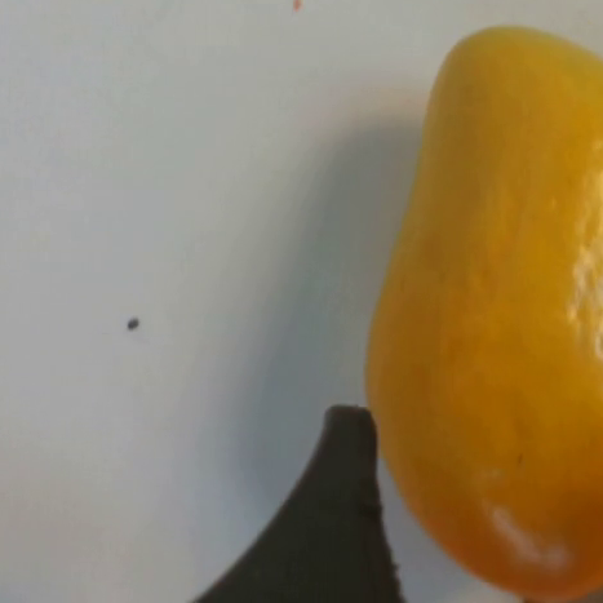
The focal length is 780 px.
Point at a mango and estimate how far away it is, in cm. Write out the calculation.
Location: (532, 319)
Endpoints: (474, 573), (602, 61)
Span in pixels = √((602 − 474)² + (573 − 61)²) = 528 px
Actual span ≈ 10.3 cm
Distance = focal length × actual span / span in pixels = 780 × 10.3 / 528 = 15.2 cm
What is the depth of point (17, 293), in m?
0.22
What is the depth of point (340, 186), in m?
0.21
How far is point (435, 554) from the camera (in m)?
0.20
